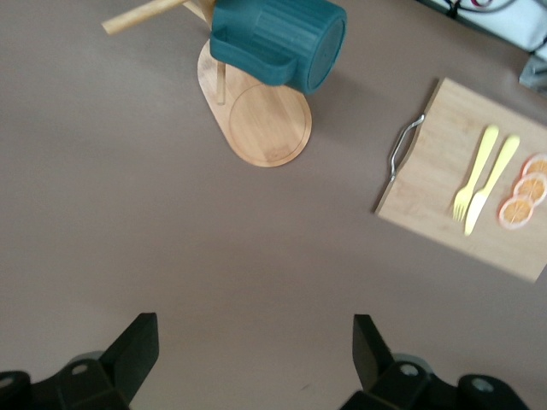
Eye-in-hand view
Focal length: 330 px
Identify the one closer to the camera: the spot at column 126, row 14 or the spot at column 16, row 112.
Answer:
the spot at column 126, row 14
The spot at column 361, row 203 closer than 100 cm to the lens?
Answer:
yes
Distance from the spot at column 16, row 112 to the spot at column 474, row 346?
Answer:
89.8 cm
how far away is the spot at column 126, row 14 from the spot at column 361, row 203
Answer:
43.1 cm
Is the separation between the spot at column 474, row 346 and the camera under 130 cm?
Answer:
yes
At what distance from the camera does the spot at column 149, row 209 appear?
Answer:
54.7 cm
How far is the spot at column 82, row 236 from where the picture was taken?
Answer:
55.0 cm
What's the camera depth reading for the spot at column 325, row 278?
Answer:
59.0 cm
